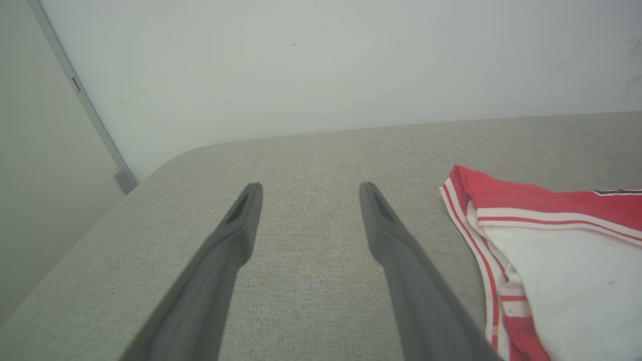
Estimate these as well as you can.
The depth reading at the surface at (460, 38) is 55.8cm.
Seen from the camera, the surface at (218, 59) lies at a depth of 60.8cm.
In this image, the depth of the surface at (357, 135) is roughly 47.6cm.
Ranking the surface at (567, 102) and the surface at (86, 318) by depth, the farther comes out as the surface at (567, 102).
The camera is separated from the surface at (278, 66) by 61.1cm.
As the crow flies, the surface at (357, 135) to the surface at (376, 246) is 40.7cm.
